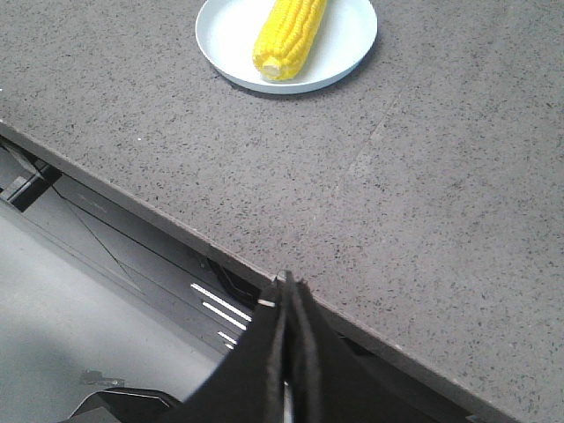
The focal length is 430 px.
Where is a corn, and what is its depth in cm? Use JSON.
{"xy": [290, 36], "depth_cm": 38.9}
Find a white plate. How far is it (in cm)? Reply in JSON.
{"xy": [348, 40], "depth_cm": 44.8}
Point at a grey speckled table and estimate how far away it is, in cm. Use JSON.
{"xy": [423, 203], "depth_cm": 34.9}
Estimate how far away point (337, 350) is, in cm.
8.2
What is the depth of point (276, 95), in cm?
41.7
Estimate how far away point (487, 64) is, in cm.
43.1
